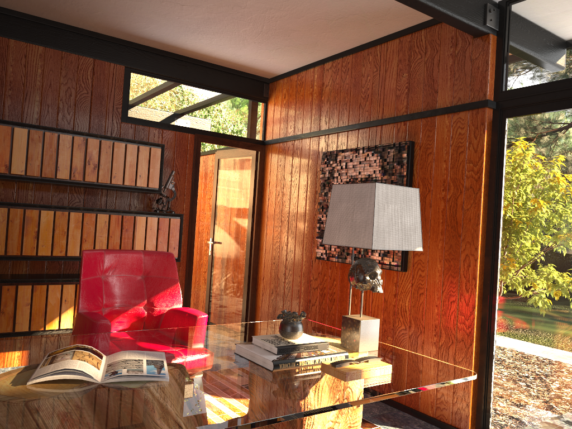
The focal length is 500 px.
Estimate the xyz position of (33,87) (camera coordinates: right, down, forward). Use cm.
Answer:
(-185, -93, 364)

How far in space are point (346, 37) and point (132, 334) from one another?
8.53 ft

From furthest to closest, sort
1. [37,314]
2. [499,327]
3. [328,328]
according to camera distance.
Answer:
[37,314] → [499,327] → [328,328]

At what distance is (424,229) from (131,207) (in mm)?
2340

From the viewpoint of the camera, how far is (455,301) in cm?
299

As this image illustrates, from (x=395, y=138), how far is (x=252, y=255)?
194 centimetres

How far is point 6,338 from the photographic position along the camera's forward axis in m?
3.57

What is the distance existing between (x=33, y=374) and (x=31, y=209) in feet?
6.93

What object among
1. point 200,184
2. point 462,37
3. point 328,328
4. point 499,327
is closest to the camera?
point 328,328

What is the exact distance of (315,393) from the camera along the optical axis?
159 centimetres

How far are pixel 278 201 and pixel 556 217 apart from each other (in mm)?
2475

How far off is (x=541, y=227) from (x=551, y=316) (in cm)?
47

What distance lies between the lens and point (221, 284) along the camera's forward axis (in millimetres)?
5110

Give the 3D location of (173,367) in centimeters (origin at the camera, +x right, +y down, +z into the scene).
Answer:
(-40, 55, 177)

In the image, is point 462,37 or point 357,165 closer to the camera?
point 462,37

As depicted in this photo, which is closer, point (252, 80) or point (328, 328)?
point (328, 328)

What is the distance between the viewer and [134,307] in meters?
2.98

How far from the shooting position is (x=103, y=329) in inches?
93.3

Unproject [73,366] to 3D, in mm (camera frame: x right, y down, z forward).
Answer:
(-671, 479, 1563)

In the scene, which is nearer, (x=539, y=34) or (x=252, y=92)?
(x=539, y=34)

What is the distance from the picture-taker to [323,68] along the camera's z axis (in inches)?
164

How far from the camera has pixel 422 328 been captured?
3.17 metres

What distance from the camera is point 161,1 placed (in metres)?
3.25
